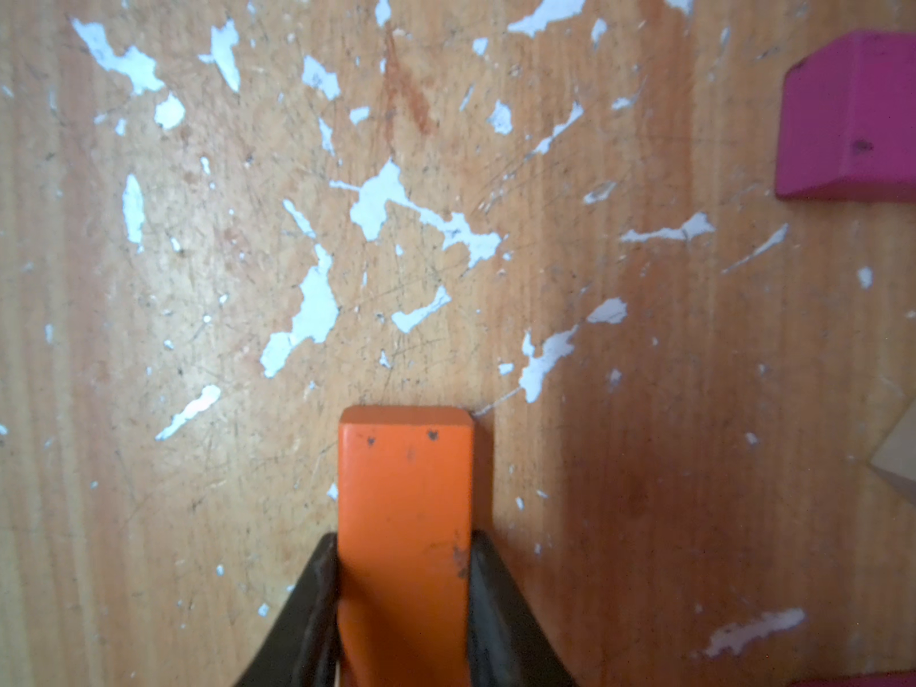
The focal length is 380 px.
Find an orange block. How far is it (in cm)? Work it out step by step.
Location: (406, 449)
Endpoints: (338, 546), (469, 547)
Size in the image = sqrt((469 - 338)^2 + (547 - 546)^2) = 131 px
Physical size: about 2.8 cm
Distance from the camera = focal length * physical size / size in the image = 380 * 2.8 / 131 = 8.1 cm
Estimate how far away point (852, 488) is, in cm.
10.3
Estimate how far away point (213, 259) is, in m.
0.094
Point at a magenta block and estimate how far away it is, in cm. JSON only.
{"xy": [857, 139], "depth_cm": 8.2}
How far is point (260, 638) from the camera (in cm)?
10.2
